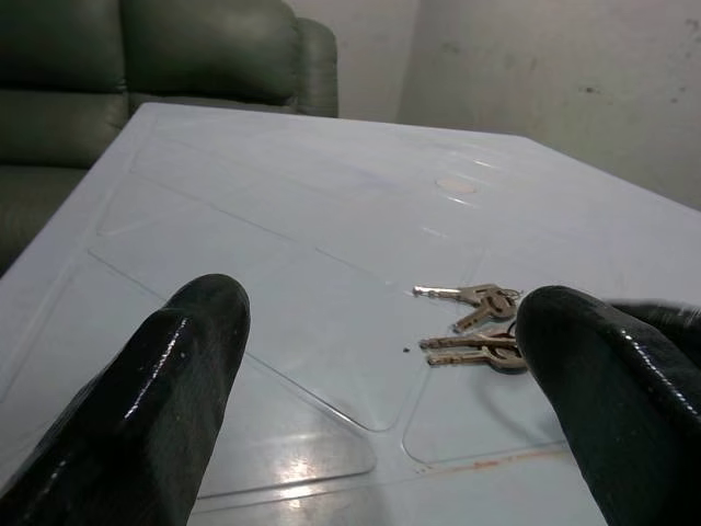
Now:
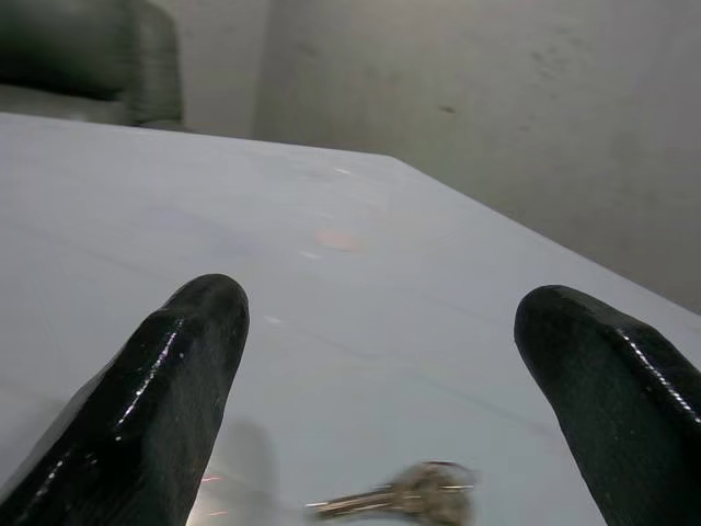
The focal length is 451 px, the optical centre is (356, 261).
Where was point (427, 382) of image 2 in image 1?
[506, 258]
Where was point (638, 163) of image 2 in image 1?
out of view
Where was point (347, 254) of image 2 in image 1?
[461, 192]
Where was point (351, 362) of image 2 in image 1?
[449, 242]
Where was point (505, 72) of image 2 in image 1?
[651, 45]
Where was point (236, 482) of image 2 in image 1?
[366, 274]
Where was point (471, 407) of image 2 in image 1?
[536, 272]
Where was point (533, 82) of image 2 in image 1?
[684, 51]
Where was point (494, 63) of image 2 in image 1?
[639, 36]
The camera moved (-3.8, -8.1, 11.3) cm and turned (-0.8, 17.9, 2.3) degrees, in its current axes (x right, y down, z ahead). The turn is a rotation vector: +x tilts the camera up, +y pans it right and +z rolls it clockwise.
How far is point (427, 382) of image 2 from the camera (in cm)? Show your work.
Same point in image 1: (506, 258)
Lens distortion: small
With the camera's turn undone = (506, 258) rotated by (0.8, -17.9, -2.3) degrees = (360, 249)
Disparity in y = 249 - 382 = -133 px
Pixels from centre = 249 - 261 = -12 px
Depth = (focal length * move down - pixels from centre * move ahead) / disparity = (451 * (-8.1) - (-12) * 11.3) / (-133) = (-3653.1 - (-135.6)) / (-133) = -3517.5 / (-133) = 26.4 cm
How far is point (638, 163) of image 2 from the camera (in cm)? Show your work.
Same point in image 1: out of view, so can't triangulate
Estimated depth ≈ 82.6 cm
